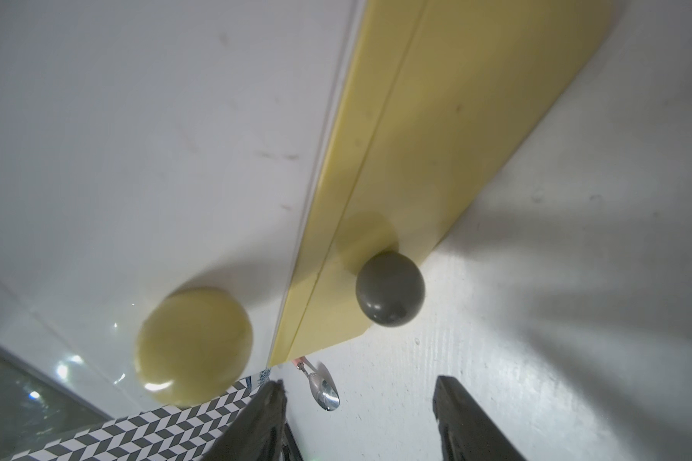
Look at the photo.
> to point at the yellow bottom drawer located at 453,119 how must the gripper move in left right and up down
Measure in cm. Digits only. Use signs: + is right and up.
2.8, 8.3
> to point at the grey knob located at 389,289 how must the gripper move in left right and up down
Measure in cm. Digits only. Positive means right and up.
1.7, 2.7
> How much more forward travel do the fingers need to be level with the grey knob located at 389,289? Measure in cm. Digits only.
1.7
